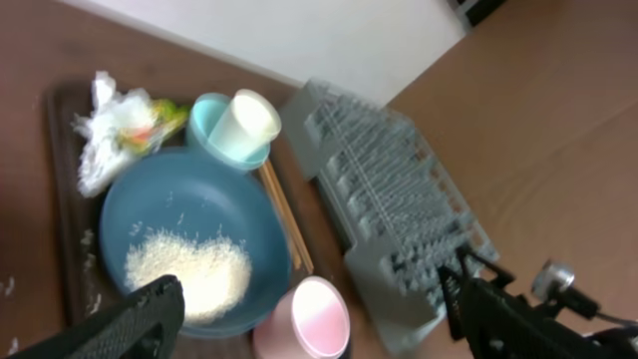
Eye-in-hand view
Q1. The pink cup doesn't move. Which direction in the frame, up or down, does the rice have to travel to reach it? Answer in JSON.
A1. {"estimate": "down"}

Q2. Along the horizontal axis of the image, is the bowl at column 180, row 193 left or right of the pink cup? Answer in JSON.
A2. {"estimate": "left"}

Q3. is the rice on the right or left of the robot hand in this shot? Answer in JSON.
A3. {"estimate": "left"}

Q4. If someone slid the pink cup over to the bowl at column 180, row 193, would it travel up or down in the frame? Answer in JSON.
A4. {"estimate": "up"}

